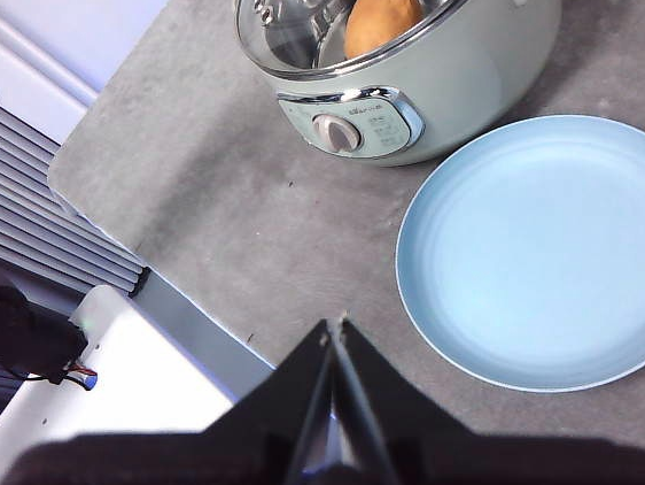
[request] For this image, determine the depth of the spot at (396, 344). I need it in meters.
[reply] Approximately 0.395 meters.
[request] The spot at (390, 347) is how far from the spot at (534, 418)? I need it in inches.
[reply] I'd say 4.4 inches.
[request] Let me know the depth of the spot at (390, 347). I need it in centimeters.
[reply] 39.6 centimeters from the camera.
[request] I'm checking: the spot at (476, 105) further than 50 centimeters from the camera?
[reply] Nope.
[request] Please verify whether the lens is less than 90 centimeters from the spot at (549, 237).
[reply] Yep.
